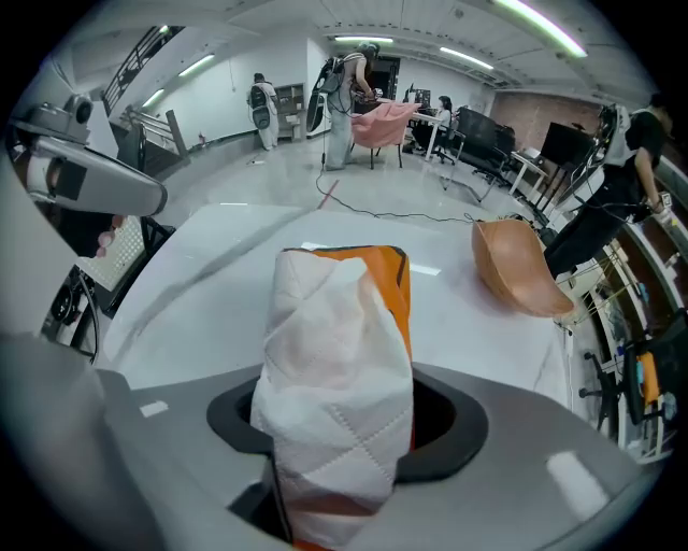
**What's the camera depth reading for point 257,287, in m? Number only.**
0.240

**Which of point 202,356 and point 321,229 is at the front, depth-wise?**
point 202,356

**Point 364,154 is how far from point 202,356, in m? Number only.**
2.869

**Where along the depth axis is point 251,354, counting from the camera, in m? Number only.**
0.183

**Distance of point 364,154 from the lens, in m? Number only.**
2.122

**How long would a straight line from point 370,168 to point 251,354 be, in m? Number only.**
2.161

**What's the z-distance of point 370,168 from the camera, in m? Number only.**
1.727

